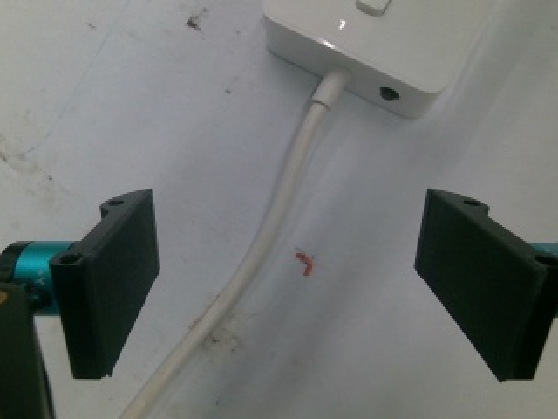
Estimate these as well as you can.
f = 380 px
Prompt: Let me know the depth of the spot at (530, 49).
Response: 181 mm

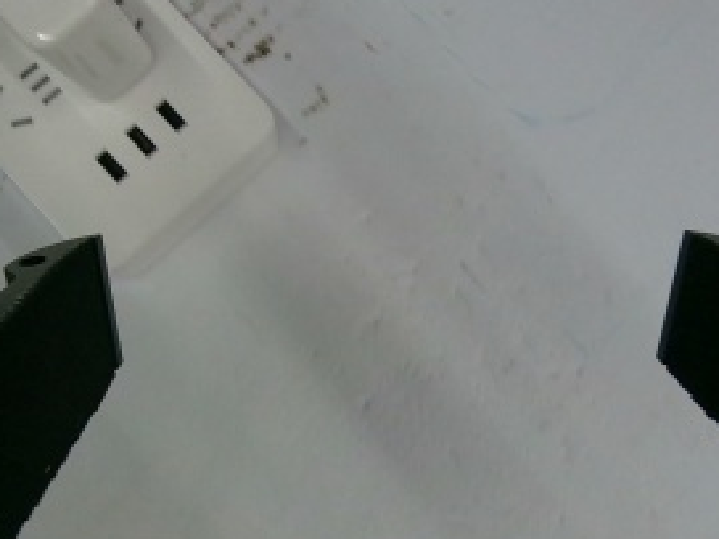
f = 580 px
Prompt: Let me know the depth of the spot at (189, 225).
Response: 218 mm

